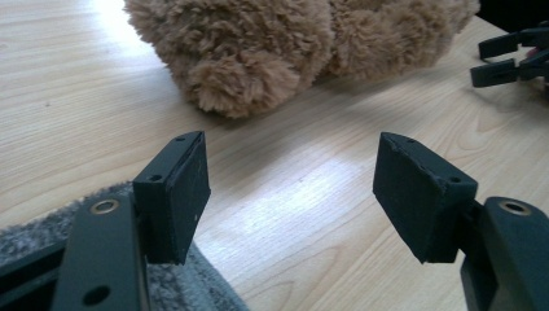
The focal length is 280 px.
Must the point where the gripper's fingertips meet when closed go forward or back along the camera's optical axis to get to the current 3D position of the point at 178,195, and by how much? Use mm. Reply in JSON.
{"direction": "back", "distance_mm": 30}

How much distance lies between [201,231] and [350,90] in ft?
0.66

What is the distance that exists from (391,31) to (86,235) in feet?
0.79

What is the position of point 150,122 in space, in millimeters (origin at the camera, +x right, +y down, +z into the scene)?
(-97, -26, 221)

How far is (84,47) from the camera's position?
264 mm

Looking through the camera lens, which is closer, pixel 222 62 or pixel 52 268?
pixel 52 268

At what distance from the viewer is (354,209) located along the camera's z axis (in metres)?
0.20

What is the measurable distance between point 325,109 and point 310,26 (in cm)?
9.2

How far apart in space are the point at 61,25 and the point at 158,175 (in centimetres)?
30.5

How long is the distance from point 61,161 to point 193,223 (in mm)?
154

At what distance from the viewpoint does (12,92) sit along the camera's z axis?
0.710ft

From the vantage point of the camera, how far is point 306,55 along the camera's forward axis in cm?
19.2

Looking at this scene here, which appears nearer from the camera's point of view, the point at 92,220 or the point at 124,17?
the point at 92,220

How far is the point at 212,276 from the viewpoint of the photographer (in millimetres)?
157

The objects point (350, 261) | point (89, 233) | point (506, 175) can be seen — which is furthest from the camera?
point (506, 175)

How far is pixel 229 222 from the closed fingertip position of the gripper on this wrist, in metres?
0.09

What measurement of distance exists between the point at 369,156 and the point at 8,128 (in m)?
0.27

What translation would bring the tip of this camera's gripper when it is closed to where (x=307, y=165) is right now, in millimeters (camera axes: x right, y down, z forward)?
(21, 12, 112)

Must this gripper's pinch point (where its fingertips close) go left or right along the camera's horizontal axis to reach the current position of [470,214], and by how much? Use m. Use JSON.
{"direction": "right", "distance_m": 0.048}

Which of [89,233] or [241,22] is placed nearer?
[89,233]

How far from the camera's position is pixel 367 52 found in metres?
0.23

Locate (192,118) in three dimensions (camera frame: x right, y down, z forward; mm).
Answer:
(-67, -30, 230)

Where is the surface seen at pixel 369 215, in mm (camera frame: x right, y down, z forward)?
(68, 43, 201)

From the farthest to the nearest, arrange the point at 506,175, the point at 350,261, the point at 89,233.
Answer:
the point at 506,175, the point at 350,261, the point at 89,233

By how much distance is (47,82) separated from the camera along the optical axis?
0.23m

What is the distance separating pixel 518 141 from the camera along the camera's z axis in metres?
0.28

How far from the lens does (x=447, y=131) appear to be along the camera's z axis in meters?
0.27
